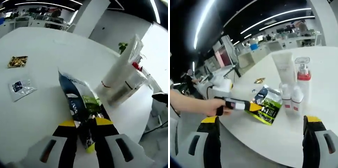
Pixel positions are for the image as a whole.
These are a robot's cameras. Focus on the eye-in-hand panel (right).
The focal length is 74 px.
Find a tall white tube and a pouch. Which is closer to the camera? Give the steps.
Tall white tube: pixel (285, 68), depth ≈ 19.0 cm
Pouch: pixel (267, 105), depth ≈ 27.6 cm
Compare the depths: 19.0 < 27.6
Answer: tall white tube
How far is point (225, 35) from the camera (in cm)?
352.3
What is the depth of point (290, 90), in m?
0.170
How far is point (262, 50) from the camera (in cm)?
251.4
